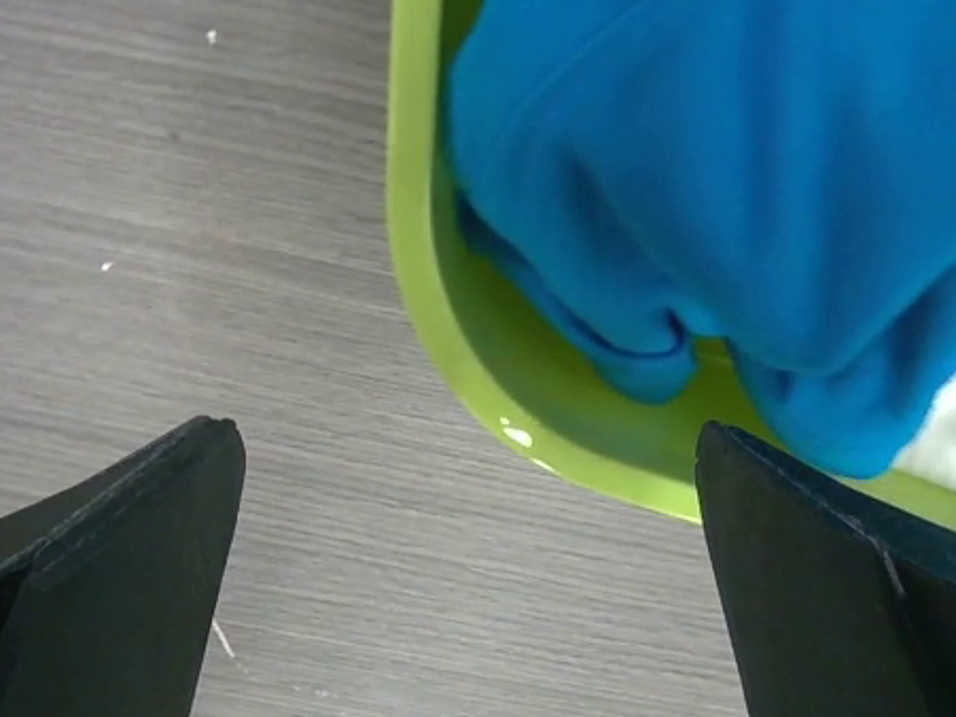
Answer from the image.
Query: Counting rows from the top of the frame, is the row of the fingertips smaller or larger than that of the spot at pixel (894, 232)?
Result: larger
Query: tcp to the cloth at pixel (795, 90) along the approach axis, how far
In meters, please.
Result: roughly 0.013 meters
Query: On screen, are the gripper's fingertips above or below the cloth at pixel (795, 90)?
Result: below
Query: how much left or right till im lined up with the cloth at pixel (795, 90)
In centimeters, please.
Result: 4.4 centimeters to the right
